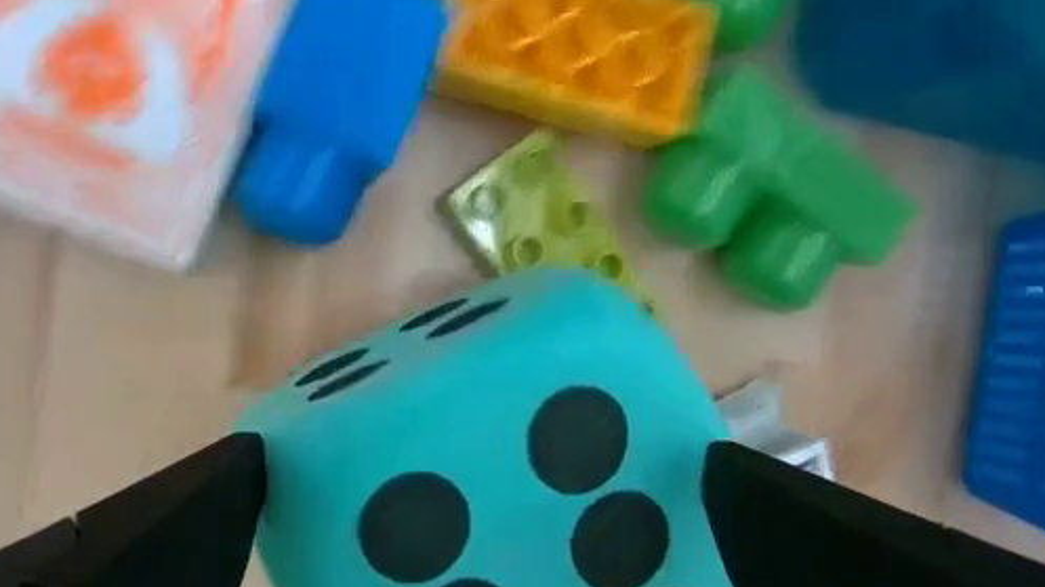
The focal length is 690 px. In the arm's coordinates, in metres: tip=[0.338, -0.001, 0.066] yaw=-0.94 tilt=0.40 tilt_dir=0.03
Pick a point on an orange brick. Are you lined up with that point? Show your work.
Orange brick: at (577, 51)
Where the gripper would land: (487, 466)
Offset right in the image ≈ 0.039 m
Offset up in the image ≈ 0.089 m
Image right, in the arm's axes = (cos(yaw), sin(yaw)) = (cos(-0.94), sin(-0.94)) = (0.590, -0.808)
Image up, in the arm's axes = (-sin(yaw), cos(yaw)) = (0.808, 0.590)
Move = offset right × image right + offset up × image up = 0.039 × (0.590, -0.808) + 0.089 × (0.808, 0.590) = (0.095, 0.021) m
New position = tip + move = (0.338, -0.001) + (0.095, 0.021) = (0.433, 0.020) m
Length of the move = √(0.095² + 0.021²) = 0.097 m
Lined up (within 0.02 m)? 0.097 ≥ 0.02, so no
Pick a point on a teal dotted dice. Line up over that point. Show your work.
Teal dotted dice: at (505, 493)
Where the gripper would land: (487, 466)
Offset right in the image ≈ 0.000 m
Offset up in the image ≈ -0.003 m
Image right, in the arm's axes = (cos(yaw), sin(yaw)) = (cos(-0.94), sin(-0.94)) = (0.590, -0.808)
Image up, in the arm's axes = (-sin(yaw), cos(yaw)) = (0.808, 0.590)
Move = offset right × image right + offset up × image up = 0.000 × (0.590, -0.808) + (-0.003) × (0.808, 0.590) = (-0.002, -0.002) m
New position = tip + move = (0.338, -0.001) + (-0.002, -0.002) = (0.336, -0.003) m
Length of the move = √((-0.002)² + (-0.002)²) = 0.003 m
Lined up to begin with (within 0.02 m)? 0.003 < 0.02, so yes
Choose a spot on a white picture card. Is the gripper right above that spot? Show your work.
White picture card: at (95, 83)
Where the gripper would land: (487, 466)
Offset right in the image ≈ -0.069 m
Offset up in the image ≈ 0.074 m
Image right, in the arm's axes = (cos(yaw), sin(yaw)) = (cos(-0.94), sin(-0.94)) = (0.590, -0.808)
Image up, in the arm's axes = (-sin(yaw), cos(yaw)) = (0.808, 0.590)
Move = offset right × image right + offset up × image up = -0.069 × (0.590, -0.808) + 0.074 × (0.808, 0.590) = (0.019, 0.099) m
New position = tip + move = (0.338, -0.001) + (0.019, 0.099) = (0.357, 0.098) m
Length of the move = √(0.019² + 0.099²) = 0.101 m
Lined up (within 0.02 m)? 0.101 ≥ 0.02, so no
